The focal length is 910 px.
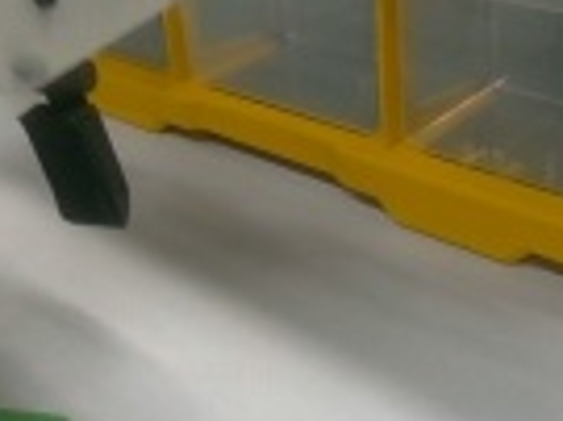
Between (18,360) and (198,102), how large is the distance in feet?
0.51

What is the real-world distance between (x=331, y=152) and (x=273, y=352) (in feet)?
0.33

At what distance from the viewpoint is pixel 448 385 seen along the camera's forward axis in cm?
25.8

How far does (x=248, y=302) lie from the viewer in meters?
0.30

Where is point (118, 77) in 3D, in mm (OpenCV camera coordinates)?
(-77, -64, 434)

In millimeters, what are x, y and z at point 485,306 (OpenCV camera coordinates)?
(66, 31, 288)

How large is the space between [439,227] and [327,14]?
9.1 centimetres

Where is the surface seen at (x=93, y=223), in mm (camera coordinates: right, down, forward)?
(-59, 4, 289)

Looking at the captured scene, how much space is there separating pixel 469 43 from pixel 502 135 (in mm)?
33

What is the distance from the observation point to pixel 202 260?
331mm

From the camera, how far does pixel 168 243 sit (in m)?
0.34

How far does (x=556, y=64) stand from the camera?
279 millimetres

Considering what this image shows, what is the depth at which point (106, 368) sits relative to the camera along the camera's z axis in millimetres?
282

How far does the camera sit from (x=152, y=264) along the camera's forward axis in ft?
1.09

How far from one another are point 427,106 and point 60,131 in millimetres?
132

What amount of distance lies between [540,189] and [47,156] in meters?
0.16

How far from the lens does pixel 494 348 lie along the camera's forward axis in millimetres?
270

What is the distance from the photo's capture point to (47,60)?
181mm
